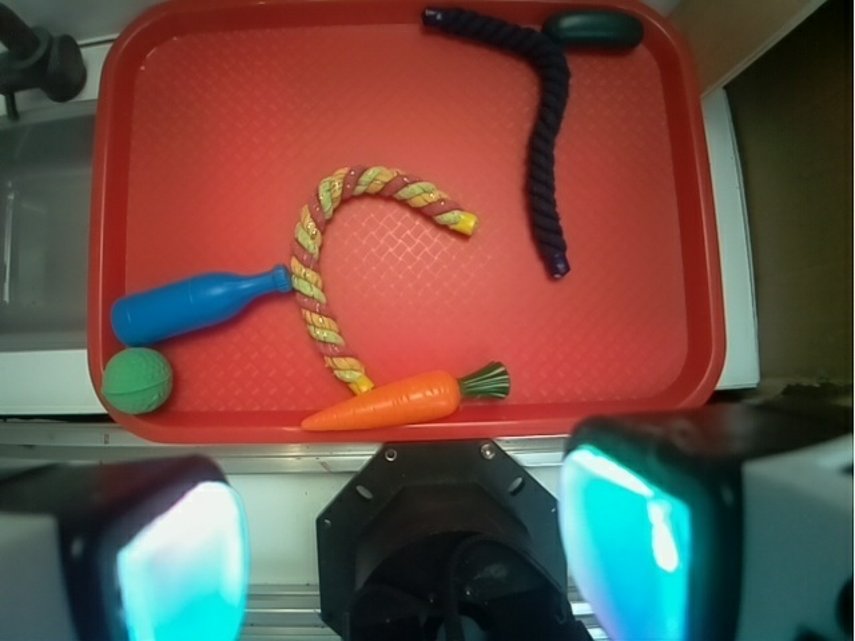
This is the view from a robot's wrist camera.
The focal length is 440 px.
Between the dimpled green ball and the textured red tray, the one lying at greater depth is the textured red tray.
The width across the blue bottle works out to 3 cm.
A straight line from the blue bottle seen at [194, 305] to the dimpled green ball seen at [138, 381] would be 5 cm long.
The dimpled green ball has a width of 4 cm.
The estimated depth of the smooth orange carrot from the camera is 26 cm.
